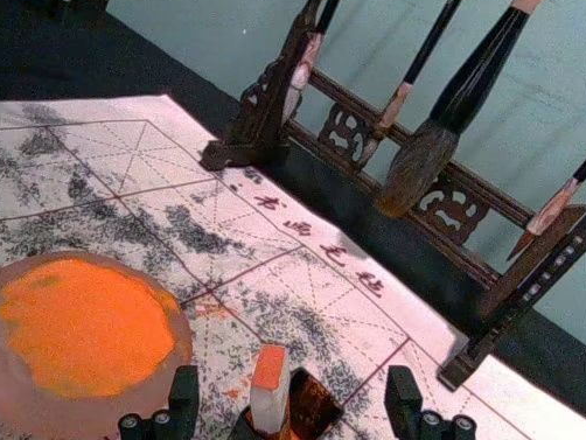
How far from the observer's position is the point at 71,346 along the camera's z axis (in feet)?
0.629

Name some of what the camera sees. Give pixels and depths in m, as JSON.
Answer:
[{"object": "orange-ended block", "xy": [271, 384], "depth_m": 0.145}, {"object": "dark holder", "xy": [315, 416], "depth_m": 0.192}]

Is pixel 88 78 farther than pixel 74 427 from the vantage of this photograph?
Yes

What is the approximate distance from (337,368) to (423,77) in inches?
11.75

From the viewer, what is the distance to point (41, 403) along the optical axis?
0.553 feet

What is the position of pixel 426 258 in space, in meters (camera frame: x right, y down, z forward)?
(0.119, 0.035, 0.416)

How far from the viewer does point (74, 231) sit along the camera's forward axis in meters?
0.270

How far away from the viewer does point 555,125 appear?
0.391m

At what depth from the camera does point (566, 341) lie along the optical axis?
1.301ft

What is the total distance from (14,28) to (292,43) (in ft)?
1.052

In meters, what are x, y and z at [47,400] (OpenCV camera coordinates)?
(-0.095, 0.070, 0.170)

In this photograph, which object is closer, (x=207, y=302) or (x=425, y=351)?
(x=207, y=302)

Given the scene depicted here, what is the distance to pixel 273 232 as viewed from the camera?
1.167 ft

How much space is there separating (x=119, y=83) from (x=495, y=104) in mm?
363

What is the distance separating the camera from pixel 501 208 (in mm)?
298

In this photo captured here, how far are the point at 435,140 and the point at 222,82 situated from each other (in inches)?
13.87

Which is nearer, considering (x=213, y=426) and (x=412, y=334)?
(x=213, y=426)

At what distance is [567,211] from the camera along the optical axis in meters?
0.275
